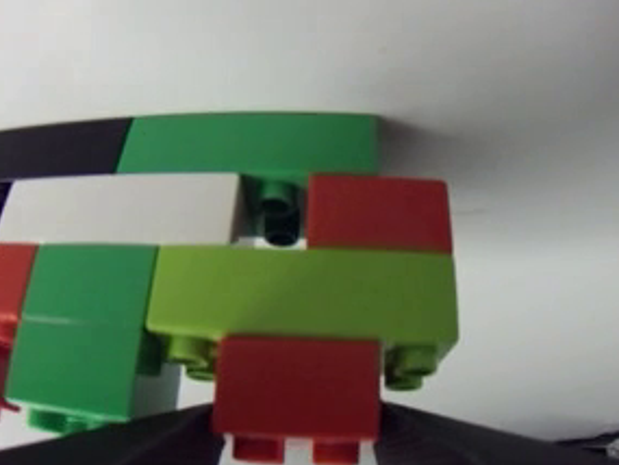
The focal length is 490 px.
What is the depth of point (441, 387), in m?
0.35
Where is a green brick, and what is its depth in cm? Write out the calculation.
Position in the image: (329, 294)
Edge pixels: (149, 310), (457, 322)
Apparent size = sqrt((457 - 149)^2 + (322 - 310)^2) = 308 px
Real size ≈ 8.1 cm
Depth = focal length * real size / apparent size = 490 * 8.1 / 308 = 12.9 cm
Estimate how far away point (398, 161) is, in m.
0.13
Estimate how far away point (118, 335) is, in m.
0.13
